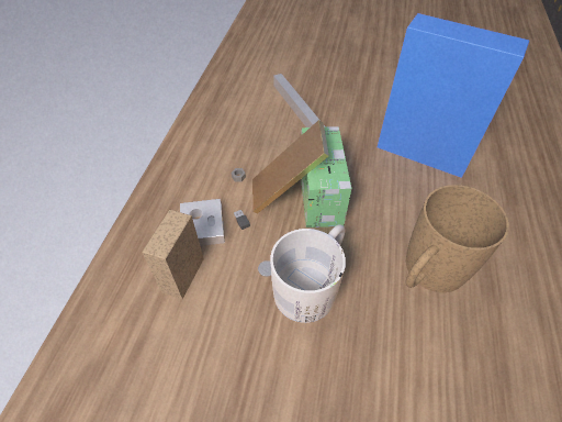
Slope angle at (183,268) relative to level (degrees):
90
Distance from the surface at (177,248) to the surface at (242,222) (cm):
13.5
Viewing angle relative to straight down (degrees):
38
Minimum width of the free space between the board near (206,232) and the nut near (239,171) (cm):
5.2
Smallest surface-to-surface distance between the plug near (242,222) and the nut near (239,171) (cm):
6.0
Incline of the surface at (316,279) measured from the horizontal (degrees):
0
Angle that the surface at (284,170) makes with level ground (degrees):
50
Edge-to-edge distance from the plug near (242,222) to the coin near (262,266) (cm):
6.1
